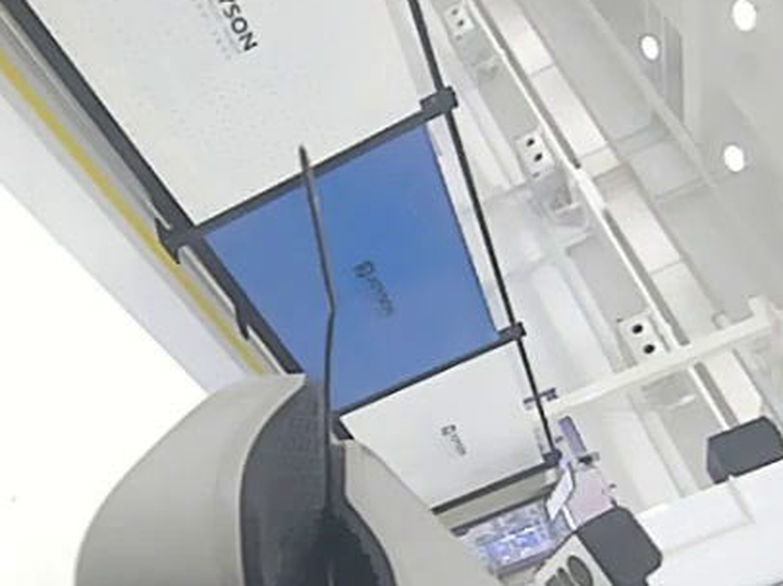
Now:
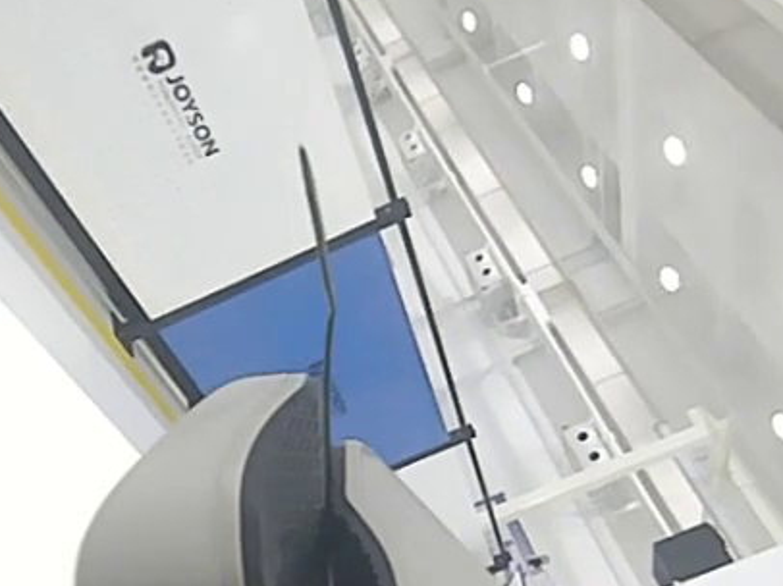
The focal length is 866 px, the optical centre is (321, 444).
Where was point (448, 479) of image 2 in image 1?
[496, 380]
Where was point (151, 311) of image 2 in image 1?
[195, 216]
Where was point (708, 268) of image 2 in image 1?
[777, 145]
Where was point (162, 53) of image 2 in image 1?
out of view
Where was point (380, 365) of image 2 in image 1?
[427, 263]
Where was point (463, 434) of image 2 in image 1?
[513, 332]
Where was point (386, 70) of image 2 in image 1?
out of view
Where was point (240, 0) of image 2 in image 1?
out of view
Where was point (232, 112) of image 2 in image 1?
out of view
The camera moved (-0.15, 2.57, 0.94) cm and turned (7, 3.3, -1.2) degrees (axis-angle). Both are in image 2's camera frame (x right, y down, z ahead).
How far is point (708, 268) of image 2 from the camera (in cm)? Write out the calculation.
In image 1: (777, 145)
Lens distortion: small
With the camera's turn undone = (777, 145) rotated by (-7, -3.3, 1.2) degrees = (706, 274)
Parallax in y = 274 - 268 = 6 px, too small to triangulate
Depth by eye: about 659.8 cm
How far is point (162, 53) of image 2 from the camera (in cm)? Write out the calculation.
In image 1: out of view, so can't triangulate
Depth by eye: about 224.4 cm
